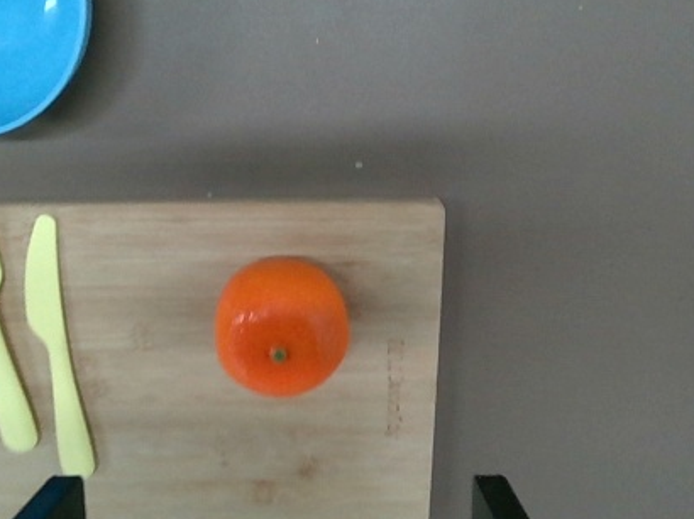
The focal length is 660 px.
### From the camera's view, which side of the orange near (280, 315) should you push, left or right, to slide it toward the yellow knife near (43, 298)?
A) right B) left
A)

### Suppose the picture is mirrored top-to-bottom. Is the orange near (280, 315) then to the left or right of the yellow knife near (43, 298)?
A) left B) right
B)

